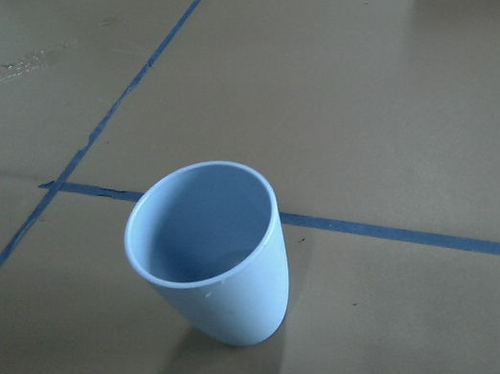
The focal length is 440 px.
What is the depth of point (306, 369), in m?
0.276
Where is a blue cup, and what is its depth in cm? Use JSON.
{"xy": [205, 233], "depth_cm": 28.1}
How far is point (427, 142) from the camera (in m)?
0.376
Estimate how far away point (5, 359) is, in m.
0.309
